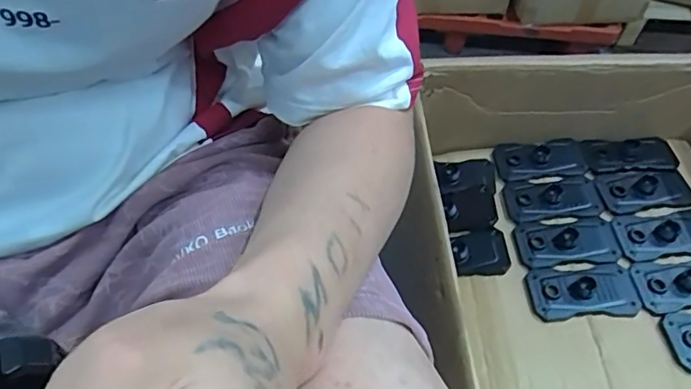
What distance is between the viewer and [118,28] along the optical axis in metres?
0.268

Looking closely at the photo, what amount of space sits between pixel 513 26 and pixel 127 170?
4.234ft

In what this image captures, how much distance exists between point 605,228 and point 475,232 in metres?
0.151

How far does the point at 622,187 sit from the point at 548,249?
14.2 centimetres

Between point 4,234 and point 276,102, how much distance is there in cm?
18.9

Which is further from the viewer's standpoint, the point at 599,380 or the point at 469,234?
the point at 469,234

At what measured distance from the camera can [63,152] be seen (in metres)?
0.337

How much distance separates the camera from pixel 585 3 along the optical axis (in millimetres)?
1374

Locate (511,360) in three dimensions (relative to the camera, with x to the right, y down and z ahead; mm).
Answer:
(167, 167, 543)

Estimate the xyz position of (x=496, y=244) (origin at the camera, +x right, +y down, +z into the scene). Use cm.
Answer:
(17.5, 5.8, 63.0)

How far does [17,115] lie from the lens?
0.324m

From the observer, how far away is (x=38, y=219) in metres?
0.337

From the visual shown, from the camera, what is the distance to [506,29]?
1432mm

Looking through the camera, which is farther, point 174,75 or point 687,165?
point 687,165

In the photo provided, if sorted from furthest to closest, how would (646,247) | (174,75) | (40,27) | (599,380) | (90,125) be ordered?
1. (646,247)
2. (599,380)
3. (174,75)
4. (90,125)
5. (40,27)

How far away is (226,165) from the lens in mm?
386

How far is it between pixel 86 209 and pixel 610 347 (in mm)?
499

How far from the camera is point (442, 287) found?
1.524 ft

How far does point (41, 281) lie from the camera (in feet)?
1.193

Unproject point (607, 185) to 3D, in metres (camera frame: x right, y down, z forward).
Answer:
(0.324, -0.011, 0.669)

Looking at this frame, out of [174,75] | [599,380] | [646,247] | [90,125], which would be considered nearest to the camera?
[90,125]

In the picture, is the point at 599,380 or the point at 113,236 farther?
the point at 599,380

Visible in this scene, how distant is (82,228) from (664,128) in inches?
29.56
